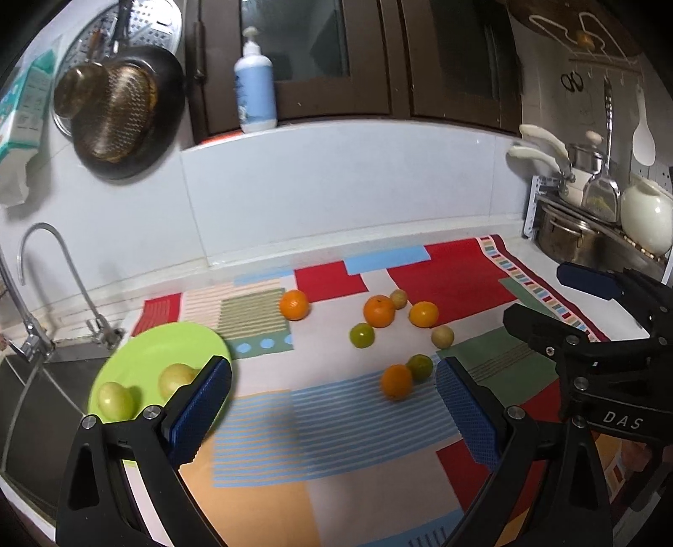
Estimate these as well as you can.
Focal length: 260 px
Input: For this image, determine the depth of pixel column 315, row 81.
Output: 350 mm
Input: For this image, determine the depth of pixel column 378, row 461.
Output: 180 mm
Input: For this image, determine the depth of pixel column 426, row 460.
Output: 175 mm
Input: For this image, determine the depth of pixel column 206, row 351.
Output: 284 mm
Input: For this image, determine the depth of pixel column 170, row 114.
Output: 252 mm
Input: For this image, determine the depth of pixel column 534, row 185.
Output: 434 mm
